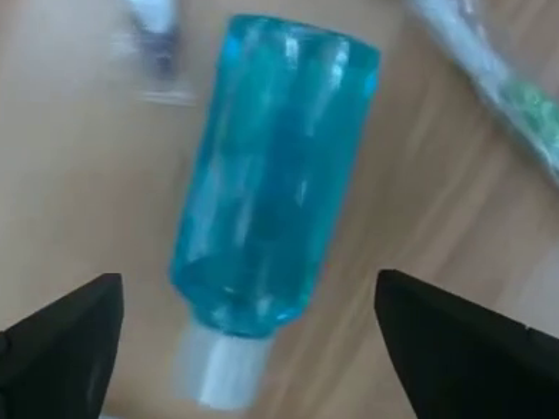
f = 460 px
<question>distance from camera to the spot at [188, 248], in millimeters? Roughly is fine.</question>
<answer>approx. 103 millimeters</answer>
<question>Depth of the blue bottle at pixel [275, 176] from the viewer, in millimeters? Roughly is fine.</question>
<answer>approx. 99 millimeters</answer>
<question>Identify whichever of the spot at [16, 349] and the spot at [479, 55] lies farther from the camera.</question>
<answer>the spot at [479, 55]</answer>
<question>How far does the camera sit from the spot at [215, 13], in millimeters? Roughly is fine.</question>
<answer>approx. 109 millimeters</answer>
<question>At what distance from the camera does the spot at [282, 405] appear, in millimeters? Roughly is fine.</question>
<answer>approx. 135 millimeters</answer>
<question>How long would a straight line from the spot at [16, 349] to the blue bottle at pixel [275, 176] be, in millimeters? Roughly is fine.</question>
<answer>approx. 59 millimeters</answer>
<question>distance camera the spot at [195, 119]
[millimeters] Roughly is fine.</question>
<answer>approx. 114 millimeters</answer>
